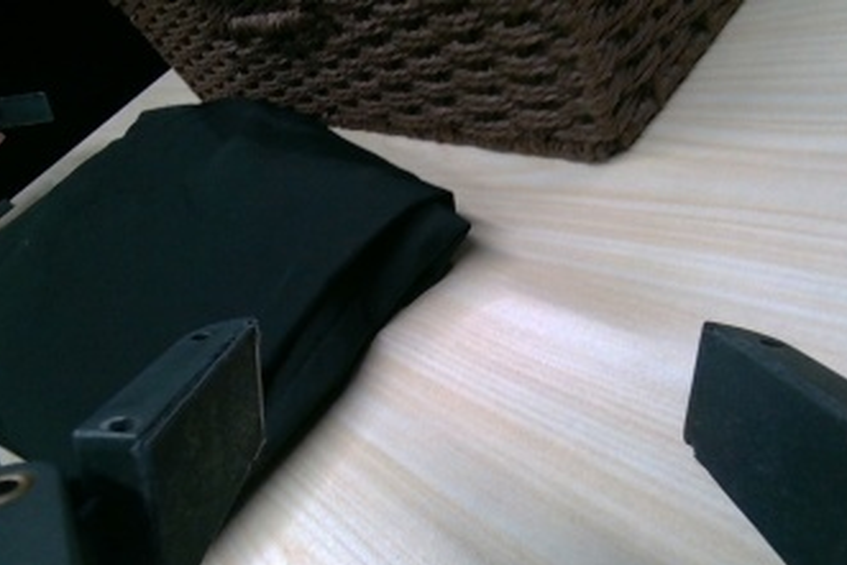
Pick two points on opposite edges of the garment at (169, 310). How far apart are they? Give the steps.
Actual size ≈ 18.2 cm
Opposite edges: (18, 453), (348, 143)
Size in pixels = √((348 - 18)² + (453 - 143)²) = 453 px
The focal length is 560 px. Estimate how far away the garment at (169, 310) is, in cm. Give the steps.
Depth = focal length · actual size / size in pixels = 560 · 18.2 / 453 = 22.5 cm
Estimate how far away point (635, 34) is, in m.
0.19
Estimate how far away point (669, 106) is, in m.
0.21
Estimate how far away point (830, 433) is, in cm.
6.0
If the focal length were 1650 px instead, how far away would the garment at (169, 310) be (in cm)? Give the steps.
Depth = focal length · actual size / size in pixels = 1650 · 18.2 / 453 = 66.3 cm
